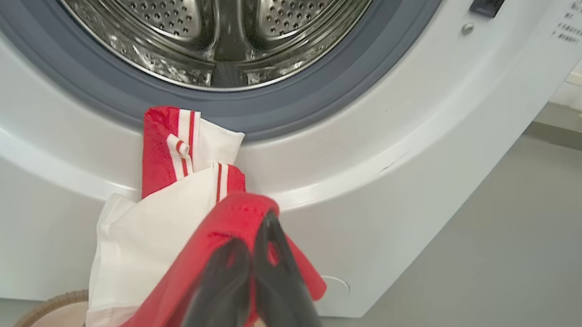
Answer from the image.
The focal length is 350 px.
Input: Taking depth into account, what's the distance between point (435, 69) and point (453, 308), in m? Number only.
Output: 0.480
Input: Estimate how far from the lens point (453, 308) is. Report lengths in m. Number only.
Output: 0.601
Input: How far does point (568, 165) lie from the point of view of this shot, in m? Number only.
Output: 1.145
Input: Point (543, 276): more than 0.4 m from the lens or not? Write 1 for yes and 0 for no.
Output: 1
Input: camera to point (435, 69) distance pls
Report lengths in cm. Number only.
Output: 27.6
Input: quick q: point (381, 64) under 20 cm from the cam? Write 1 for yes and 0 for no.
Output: 0
